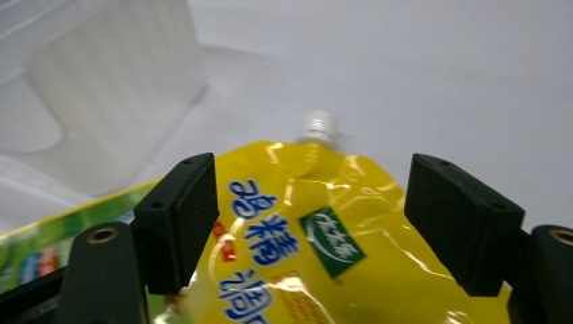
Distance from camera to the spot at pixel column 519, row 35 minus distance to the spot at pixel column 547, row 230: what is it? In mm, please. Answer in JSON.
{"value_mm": 173}
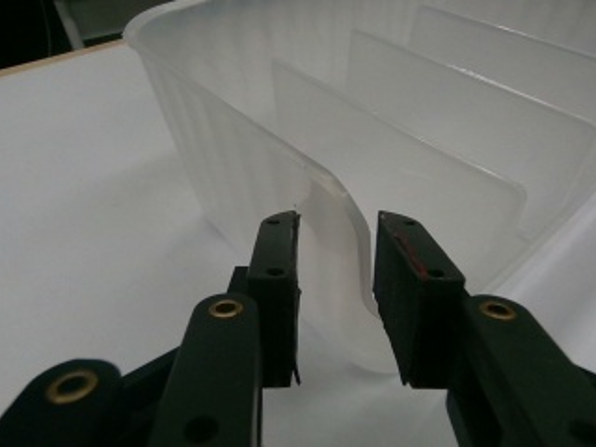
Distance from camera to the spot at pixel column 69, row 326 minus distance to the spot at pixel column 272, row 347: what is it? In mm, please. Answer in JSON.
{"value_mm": 84}
